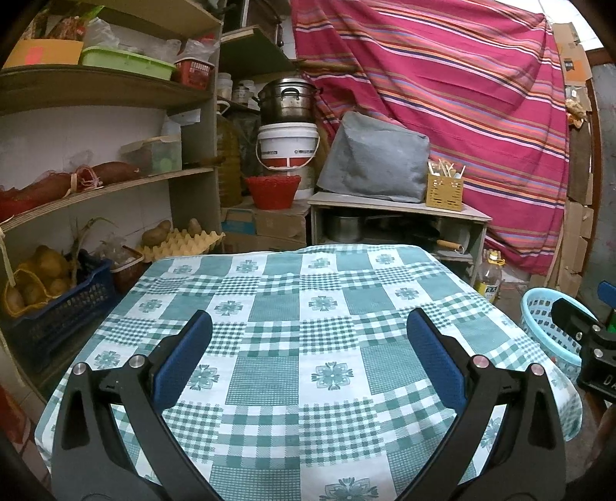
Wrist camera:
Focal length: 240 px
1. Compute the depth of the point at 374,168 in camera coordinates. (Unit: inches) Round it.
36 in from the camera.
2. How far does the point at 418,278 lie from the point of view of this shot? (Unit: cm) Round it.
Depth: 46 cm.
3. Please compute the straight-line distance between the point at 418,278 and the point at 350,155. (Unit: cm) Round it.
Best guess: 70 cm.
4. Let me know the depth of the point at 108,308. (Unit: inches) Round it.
Estimated at 17 in.
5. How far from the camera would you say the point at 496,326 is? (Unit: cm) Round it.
The point at 496,326 sits about 28 cm away.
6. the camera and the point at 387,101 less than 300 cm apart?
yes
